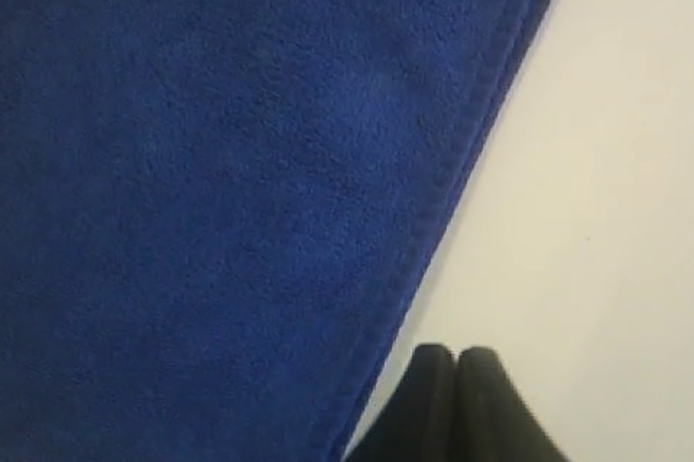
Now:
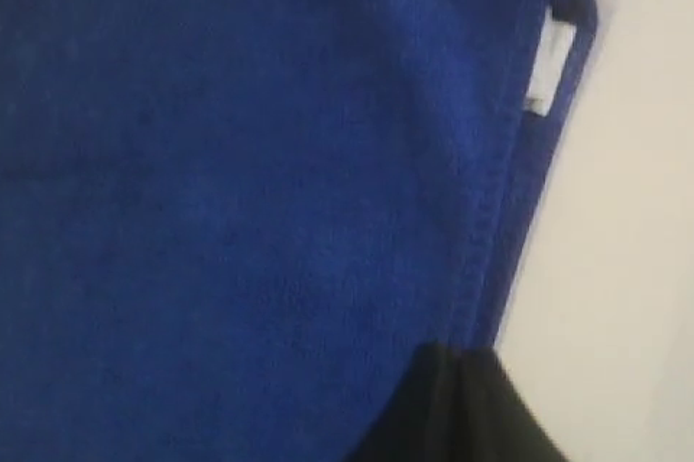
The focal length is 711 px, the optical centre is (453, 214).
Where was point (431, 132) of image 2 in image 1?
out of view
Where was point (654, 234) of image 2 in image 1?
out of view
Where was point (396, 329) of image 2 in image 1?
out of view
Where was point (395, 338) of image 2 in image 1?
out of view
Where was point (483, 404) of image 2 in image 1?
on the gripper
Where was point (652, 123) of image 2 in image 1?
out of view
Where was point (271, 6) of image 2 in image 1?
out of view
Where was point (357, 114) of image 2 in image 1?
out of view
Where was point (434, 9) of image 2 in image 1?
out of view
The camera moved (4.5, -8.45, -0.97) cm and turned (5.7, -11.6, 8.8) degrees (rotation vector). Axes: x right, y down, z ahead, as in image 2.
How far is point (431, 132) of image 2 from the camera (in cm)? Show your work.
Same point in image 1: out of view, so can't triangulate
Depth by eye ≈ 19.0 cm
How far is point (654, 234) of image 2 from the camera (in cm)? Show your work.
Same point in image 1: out of view, so can't triangulate
Depth by eye ≈ 18.9 cm
